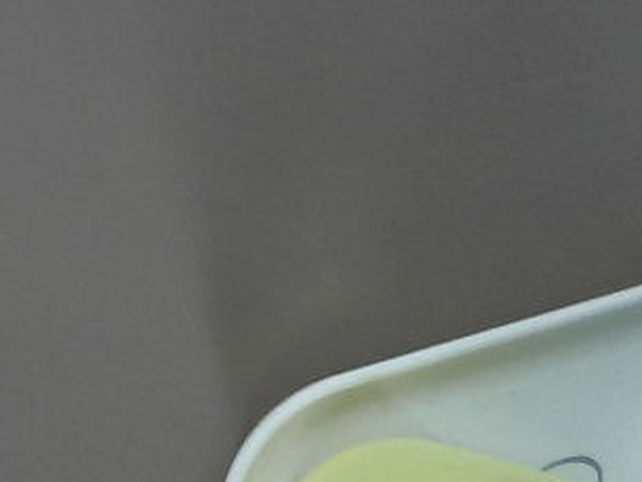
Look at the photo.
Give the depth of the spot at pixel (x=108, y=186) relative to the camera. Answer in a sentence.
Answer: In camera coordinates, the spot at pixel (x=108, y=186) has a depth of 20.6 centimeters.
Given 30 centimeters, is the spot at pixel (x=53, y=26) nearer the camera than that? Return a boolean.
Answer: True
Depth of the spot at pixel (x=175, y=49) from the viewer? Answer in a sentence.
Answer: Looking through the camera, the spot at pixel (x=175, y=49) is about 20.9 centimeters away.
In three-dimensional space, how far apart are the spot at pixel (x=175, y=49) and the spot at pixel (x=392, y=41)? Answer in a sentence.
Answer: The spot at pixel (x=392, y=41) lies at a distance from the spot at pixel (x=175, y=49) of about 4.8 centimeters.
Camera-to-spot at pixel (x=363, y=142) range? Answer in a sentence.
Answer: Looking through the camera, the spot at pixel (x=363, y=142) is about 21.9 centimeters away.
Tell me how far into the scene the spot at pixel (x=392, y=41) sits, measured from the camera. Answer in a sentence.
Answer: The camera sees the spot at pixel (x=392, y=41) at a depth of 22.0 centimeters.
